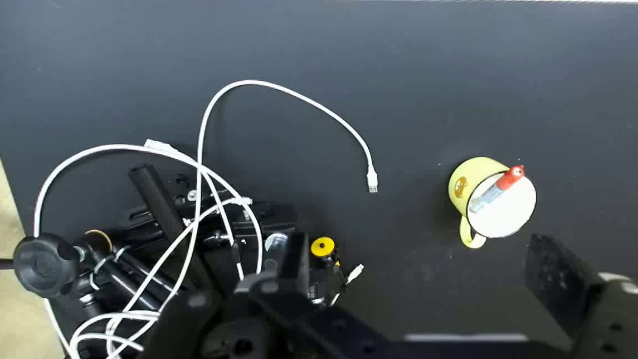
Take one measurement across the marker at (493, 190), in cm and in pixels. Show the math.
Real size ≈ 8.4 cm
Edges: (470, 210), (523, 167)
Size in pixels = √((523 − 470)² + (210 − 167)²) = 68 px
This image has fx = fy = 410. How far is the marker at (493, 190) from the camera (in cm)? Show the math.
Depth = focal length × real size / size in pixels = 410 × 8.4 / 68 = 50.6 cm
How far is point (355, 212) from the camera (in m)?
0.611
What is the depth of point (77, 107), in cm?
50.7
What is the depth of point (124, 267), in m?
0.559
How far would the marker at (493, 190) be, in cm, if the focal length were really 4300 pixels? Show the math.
Depth = focal length × real size / size in pixels = 4300 × 8.4 / 68 = 531.2 cm
